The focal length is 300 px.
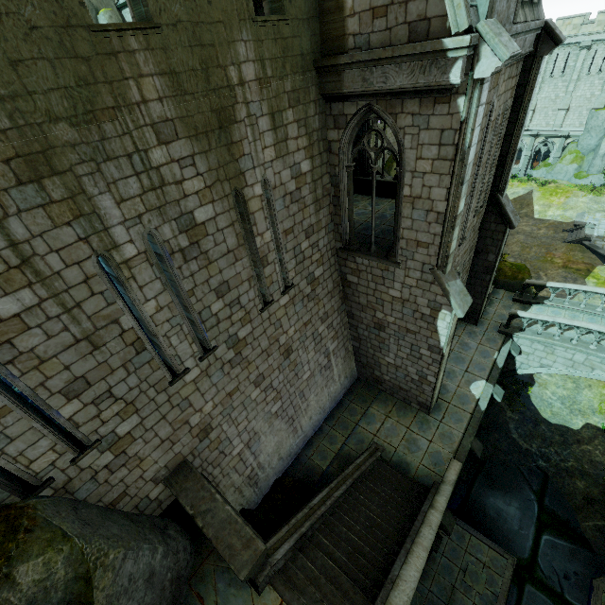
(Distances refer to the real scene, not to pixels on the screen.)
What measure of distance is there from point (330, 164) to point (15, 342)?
8720 millimetres

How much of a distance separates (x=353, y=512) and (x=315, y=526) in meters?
1.42

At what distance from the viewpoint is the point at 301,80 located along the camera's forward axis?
7566 millimetres

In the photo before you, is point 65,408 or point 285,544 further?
point 285,544

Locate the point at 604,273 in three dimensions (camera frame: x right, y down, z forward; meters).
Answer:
(27.13, -2.59, 27.17)

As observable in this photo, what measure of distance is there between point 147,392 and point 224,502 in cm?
328

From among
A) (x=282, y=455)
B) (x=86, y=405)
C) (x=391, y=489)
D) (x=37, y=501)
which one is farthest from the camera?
(x=282, y=455)

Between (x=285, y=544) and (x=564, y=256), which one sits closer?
(x=285, y=544)

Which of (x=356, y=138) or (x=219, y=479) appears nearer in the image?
(x=219, y=479)

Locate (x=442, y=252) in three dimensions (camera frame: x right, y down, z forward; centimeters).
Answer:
(411, -145, 885)

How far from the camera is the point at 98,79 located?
4605 mm

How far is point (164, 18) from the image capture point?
499cm

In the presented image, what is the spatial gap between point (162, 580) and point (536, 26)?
672 inches

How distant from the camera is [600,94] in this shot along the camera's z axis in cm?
3428

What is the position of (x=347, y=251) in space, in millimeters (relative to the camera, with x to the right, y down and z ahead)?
(1624, -1829, 10938)

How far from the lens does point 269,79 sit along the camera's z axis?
6.88 meters

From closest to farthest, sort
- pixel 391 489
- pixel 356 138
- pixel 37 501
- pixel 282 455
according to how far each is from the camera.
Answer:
pixel 37 501
pixel 391 489
pixel 282 455
pixel 356 138

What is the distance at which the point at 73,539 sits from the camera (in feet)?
16.2

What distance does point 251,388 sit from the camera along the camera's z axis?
31.9 ft

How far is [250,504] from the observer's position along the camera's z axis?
36.4 ft

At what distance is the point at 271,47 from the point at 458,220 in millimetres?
6294

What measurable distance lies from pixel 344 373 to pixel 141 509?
914 cm

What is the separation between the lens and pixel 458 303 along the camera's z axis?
372 inches
